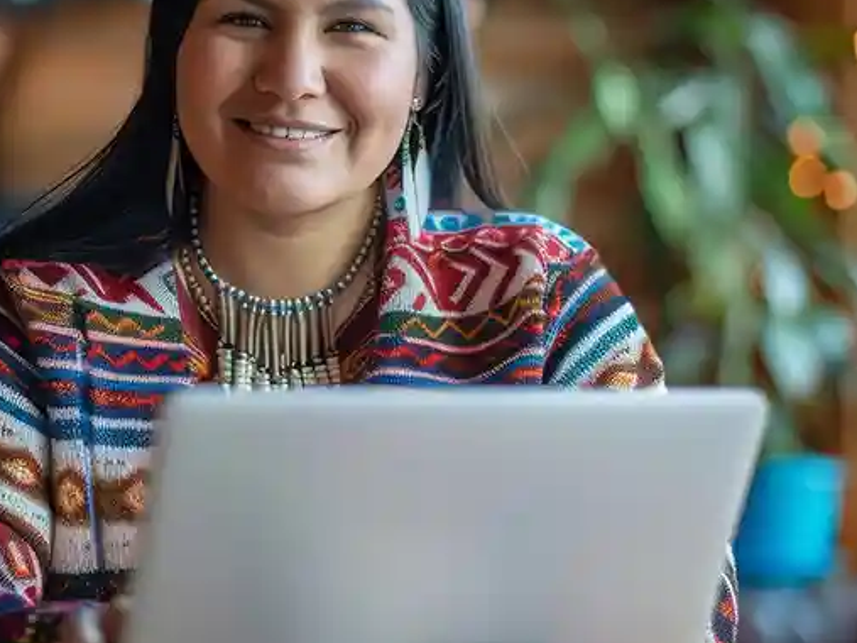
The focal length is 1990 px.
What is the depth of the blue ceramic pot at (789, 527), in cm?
279.9
